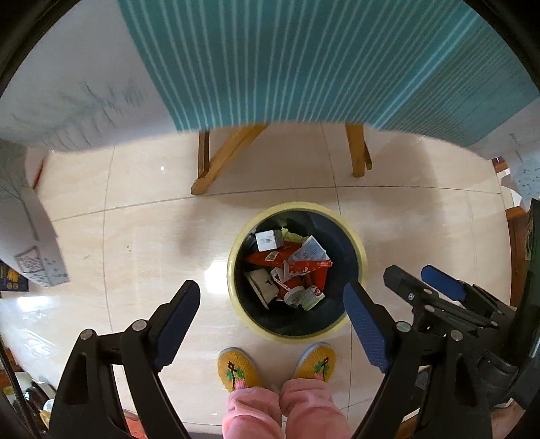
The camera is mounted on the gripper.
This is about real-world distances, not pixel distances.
<question>Can you measure the spot at x=356, y=115 to the spot at x=277, y=214?</question>
<answer>276 millimetres</answer>
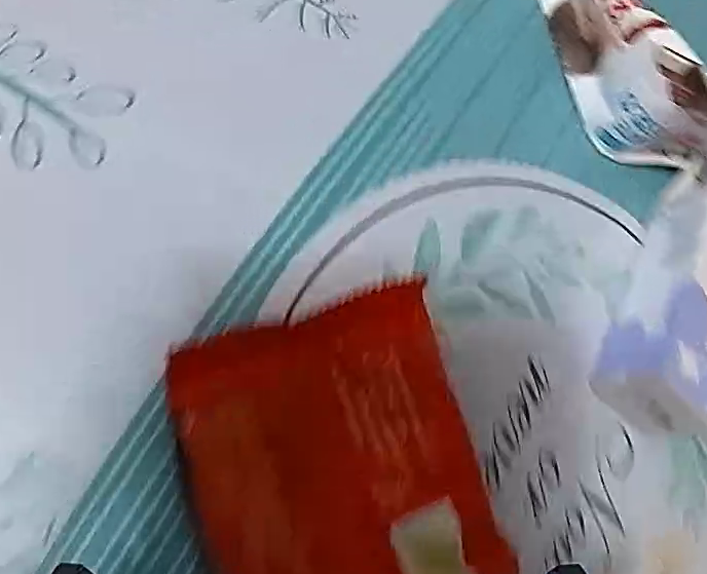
<question>Can you measure the spot at x=16, y=455 to the spot at x=252, y=467?</question>
<answer>57 millimetres</answer>
